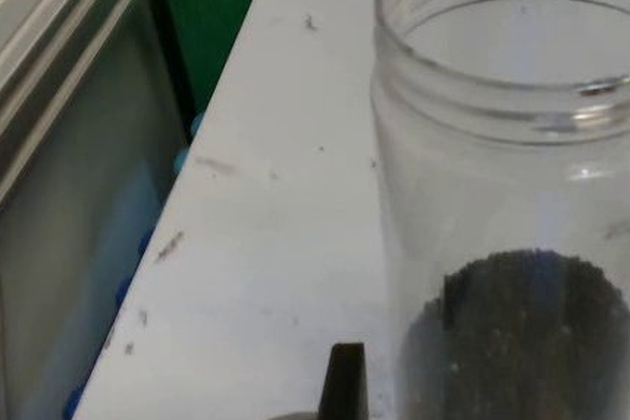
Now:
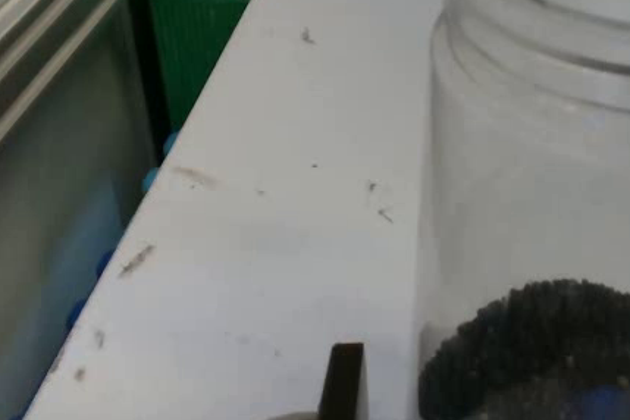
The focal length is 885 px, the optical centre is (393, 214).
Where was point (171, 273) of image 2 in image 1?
[199, 256]
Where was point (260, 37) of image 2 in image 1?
[267, 27]
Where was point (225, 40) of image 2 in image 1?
[240, 21]
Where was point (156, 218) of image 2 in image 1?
[183, 207]
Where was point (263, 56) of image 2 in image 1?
[271, 46]
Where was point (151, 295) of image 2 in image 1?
[184, 277]
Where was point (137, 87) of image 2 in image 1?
[162, 70]
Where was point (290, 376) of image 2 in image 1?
[307, 341]
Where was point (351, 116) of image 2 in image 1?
[354, 99]
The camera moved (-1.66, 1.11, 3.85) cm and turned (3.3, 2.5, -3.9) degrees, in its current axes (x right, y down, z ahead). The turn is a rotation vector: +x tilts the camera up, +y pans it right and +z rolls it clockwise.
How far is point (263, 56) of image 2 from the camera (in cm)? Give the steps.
Match in image 1: (271, 46)
Lens distortion: small
With the camera's turn undone = (271, 46) rotated by (-3.3, -2.5, 3.9) degrees = (243, 88)
Shift in y = 88 - 56 = 32 px
Pixels from centre = 88 - 214 = -126 px
Depth = (focal length * move down - pixels from centre * move ahead) / shift = (885 * 1.11 - (-126) * 3.85) / 32 = (982.35 - (-485.1)) / 32 = 1467.45 / 32 = 45.9 cm
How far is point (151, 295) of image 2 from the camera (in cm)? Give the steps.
Match in image 1: (184, 277)
Lens distortion: small
With the camera's turn undone = (184, 277) rotated by (-3.3, -2.5, 3.9) degrees = (136, 314)
Shift in y = 314 - 295 = 19 px
Pixels from centre = 314 - 214 = 100 px
Depth = (focal length * move down - pixels from centre * move ahead) / shift = (885 * 1.11 - 100 * 3.85) / 19 = (982.35 - 385) / 19 = 597.35 / 19 = 31.4 cm
